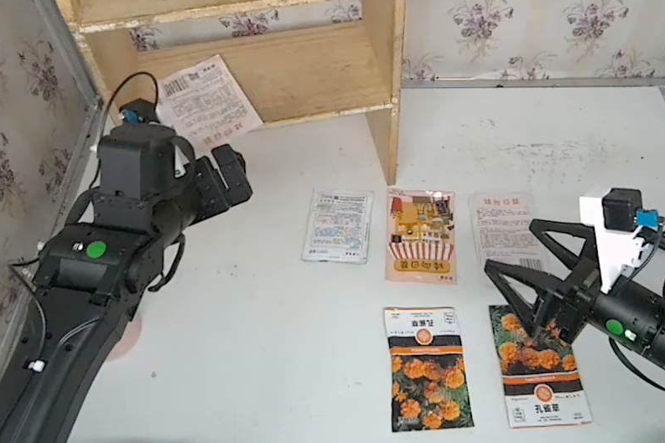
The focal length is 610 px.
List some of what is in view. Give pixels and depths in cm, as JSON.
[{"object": "orange marigold seed packet", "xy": [429, 388], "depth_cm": 84.6}, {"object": "white printed seed packet", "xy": [340, 220], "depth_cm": 102.2}]
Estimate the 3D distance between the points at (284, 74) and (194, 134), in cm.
17.2
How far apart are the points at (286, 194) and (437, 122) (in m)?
0.324
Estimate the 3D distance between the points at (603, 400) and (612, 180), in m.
0.398
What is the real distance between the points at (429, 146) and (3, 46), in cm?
71.9
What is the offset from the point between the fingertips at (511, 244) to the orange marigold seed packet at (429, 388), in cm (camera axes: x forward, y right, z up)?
20.9, -6.4, -23.4
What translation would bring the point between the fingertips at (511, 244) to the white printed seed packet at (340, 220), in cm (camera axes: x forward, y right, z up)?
38.5, -19.6, -2.5
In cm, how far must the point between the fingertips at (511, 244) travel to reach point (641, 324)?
14.3
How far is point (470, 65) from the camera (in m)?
1.245
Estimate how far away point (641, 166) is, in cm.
111.8
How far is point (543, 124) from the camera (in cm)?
117.2
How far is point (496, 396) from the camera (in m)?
0.848
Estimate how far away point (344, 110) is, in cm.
90.4
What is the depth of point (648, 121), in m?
1.187
